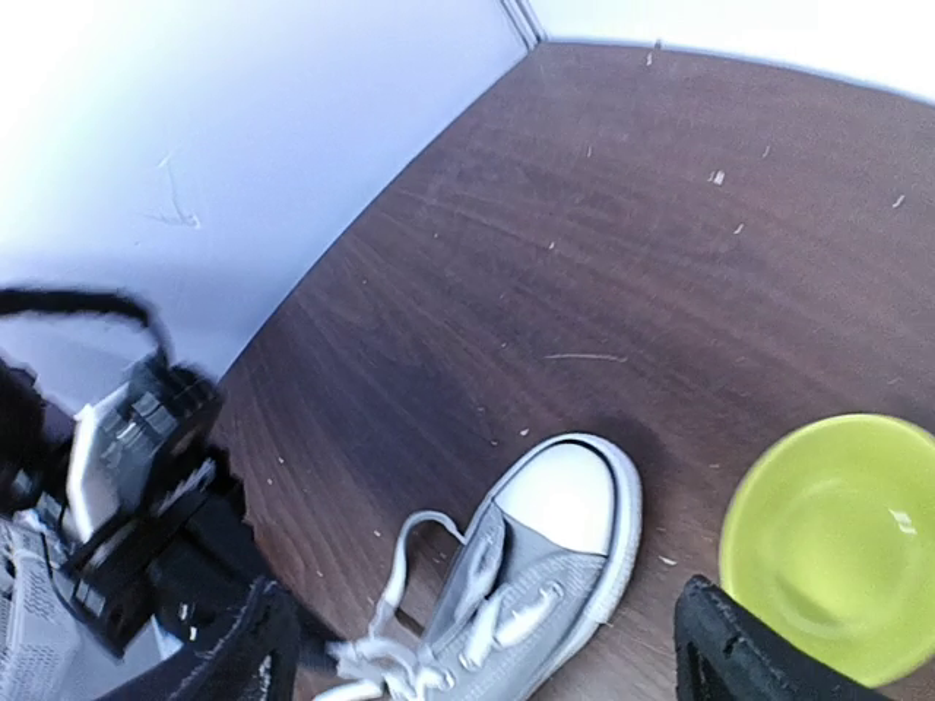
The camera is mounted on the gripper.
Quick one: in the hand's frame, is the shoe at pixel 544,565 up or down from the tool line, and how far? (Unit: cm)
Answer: Down: 8.7 cm.
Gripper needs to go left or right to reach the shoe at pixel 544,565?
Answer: Right.
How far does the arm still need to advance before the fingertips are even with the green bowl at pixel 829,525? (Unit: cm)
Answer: Approx. 7.2 cm.
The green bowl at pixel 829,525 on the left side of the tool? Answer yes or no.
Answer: No.
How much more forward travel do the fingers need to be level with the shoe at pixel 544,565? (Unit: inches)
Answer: Approx. 3.5 in.
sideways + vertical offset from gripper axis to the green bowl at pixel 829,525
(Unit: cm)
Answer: Right: 16.6 cm and down: 6.3 cm.
